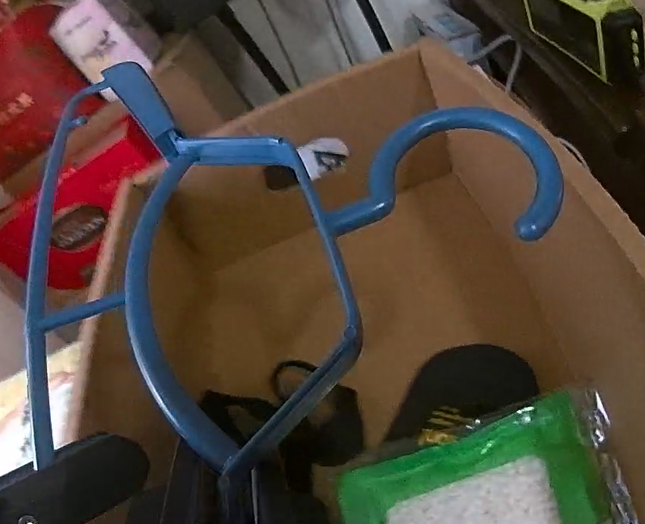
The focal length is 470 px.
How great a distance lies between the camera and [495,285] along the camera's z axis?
0.894ft

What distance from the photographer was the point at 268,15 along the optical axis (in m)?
0.911

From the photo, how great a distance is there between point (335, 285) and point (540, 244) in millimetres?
147

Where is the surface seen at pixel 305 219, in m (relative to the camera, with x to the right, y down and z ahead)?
(-0.013, -0.033, 0.366)

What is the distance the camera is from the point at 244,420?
0.248 metres

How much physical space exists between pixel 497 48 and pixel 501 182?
1.923 feet

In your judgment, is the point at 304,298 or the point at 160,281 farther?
the point at 304,298

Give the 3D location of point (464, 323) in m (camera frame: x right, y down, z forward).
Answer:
(0.084, 0.033, 0.264)

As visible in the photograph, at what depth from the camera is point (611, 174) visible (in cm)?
40.1

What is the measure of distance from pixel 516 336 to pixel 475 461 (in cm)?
8.2

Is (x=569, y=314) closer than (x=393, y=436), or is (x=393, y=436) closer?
(x=569, y=314)

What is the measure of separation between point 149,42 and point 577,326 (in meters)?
0.719

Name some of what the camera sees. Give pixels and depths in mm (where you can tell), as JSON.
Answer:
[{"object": "black cap", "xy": [465, 380], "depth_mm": 232}, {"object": "hanger", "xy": [236, 282]}]

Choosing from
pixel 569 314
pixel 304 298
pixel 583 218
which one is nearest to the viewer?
pixel 583 218

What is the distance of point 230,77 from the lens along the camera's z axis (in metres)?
0.936

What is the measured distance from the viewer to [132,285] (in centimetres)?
12.5

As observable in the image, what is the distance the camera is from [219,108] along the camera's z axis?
700mm

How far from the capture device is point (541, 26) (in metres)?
0.448
